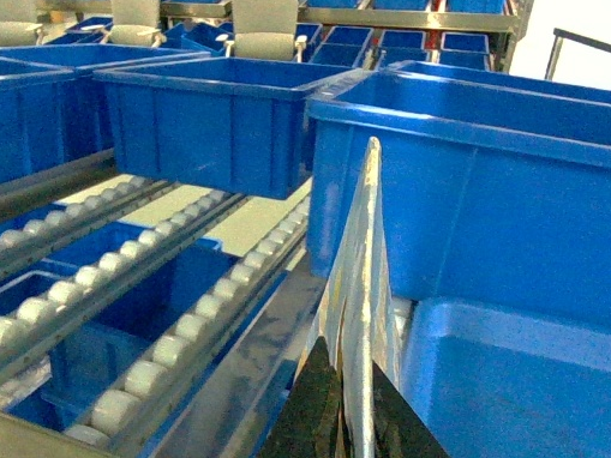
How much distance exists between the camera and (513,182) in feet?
1.26

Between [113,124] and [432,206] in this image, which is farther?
[113,124]

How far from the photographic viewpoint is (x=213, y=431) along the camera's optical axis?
310 millimetres

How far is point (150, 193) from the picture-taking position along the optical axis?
759 millimetres

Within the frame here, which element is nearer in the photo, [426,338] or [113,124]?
[426,338]

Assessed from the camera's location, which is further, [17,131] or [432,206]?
[17,131]

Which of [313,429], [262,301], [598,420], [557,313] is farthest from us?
[262,301]

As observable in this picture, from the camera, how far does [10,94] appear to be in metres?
0.64

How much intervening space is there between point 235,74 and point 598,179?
2.735ft

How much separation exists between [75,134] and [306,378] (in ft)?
2.52

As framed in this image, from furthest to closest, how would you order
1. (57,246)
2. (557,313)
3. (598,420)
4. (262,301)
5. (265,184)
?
(265,184) → (57,246) → (262,301) → (557,313) → (598,420)

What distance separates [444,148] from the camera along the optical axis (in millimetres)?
386

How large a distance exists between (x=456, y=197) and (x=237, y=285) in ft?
0.73

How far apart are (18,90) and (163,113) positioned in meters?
0.20

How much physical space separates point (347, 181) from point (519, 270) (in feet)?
0.54

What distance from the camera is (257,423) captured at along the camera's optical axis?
0.33 m

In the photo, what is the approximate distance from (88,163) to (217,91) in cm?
24.2

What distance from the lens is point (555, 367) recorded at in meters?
0.40

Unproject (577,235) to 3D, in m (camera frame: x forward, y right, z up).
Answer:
(0.390, 0.219, -0.005)

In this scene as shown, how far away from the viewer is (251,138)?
2.333ft

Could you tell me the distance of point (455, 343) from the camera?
41.6 cm

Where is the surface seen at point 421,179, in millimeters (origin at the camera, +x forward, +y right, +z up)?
(401, 96, 41)

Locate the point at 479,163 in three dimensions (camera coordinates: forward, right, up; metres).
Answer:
(0.385, 0.137, 0.052)
